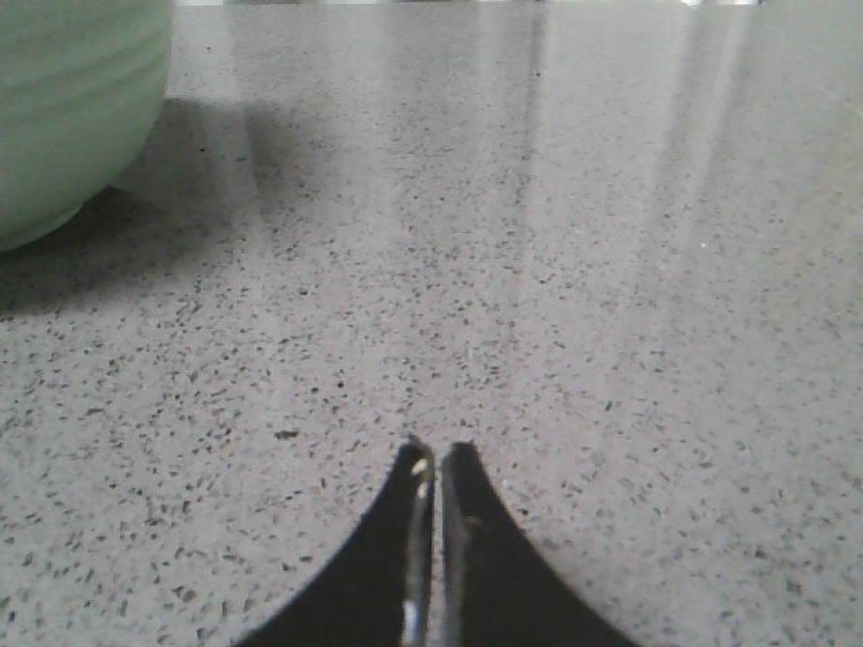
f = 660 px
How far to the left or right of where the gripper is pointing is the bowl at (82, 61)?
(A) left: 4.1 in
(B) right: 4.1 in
(A)
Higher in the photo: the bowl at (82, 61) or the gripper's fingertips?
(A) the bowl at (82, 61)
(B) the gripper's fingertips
(A)
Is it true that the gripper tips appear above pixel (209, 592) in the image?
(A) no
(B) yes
(B)
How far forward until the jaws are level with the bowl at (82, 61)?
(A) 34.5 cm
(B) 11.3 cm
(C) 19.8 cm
(B)
